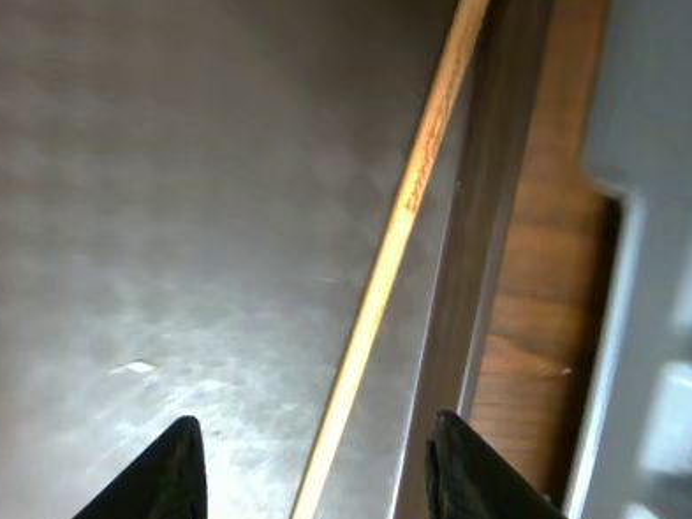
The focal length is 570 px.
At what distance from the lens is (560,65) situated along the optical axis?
17.4 centimetres

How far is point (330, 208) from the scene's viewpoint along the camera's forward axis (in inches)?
7.07

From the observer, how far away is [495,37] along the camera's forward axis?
170mm

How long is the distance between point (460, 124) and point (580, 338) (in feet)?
0.271

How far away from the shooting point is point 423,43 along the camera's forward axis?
17.0 centimetres

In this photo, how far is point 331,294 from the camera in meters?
0.186

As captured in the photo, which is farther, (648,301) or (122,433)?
(122,433)

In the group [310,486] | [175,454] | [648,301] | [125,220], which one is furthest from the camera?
[310,486]

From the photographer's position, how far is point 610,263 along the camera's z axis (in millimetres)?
190

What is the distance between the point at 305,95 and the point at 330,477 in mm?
130

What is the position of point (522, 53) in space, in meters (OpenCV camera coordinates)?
(0.052, -0.061, 0.172)

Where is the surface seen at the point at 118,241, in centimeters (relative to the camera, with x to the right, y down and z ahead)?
(-7.3, -0.6, 17.8)

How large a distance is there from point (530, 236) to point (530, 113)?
38mm

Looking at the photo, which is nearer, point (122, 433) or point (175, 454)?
point (175, 454)

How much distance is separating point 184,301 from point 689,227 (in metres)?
0.143

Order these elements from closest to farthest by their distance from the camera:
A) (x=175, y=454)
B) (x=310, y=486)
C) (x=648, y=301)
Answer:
(x=175, y=454)
(x=648, y=301)
(x=310, y=486)

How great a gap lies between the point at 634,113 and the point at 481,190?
46 millimetres

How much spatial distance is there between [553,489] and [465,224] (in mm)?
104

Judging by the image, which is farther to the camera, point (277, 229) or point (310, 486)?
point (310, 486)

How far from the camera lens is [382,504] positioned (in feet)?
0.674

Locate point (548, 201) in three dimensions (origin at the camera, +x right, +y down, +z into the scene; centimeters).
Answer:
(6.3, -1.8, 18.3)

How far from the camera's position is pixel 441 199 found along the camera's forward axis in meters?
0.181

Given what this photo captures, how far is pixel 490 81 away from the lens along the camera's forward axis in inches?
6.82
